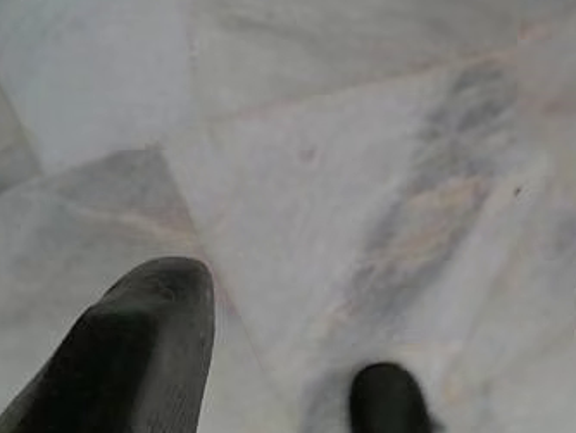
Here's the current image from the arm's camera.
I'm trying to tell which is farther from the camera, the spot at pixel column 202, row 375 or the spot at pixel column 450, row 187. Answer in a sentence. Answer: Of the spot at pixel column 202, row 375 and the spot at pixel column 450, row 187, the one sitting further away is the spot at pixel column 450, row 187.
Determine whether the spot at pixel column 87, row 26 is positioned at a distance of less than 40 cm from the camera. Answer yes or no. Answer: no
how far apart the spot at pixel column 482, row 94 and the spot at pixel column 87, row 26
Answer in a sentence. Answer: The Euclidean distance from the spot at pixel column 482, row 94 to the spot at pixel column 87, row 26 measures 43 cm.
What's the camera depth reading for the spot at pixel column 314, row 145? Answer in a sentence. Answer: From where the picture was taken, the spot at pixel column 314, row 145 is about 70 cm away.
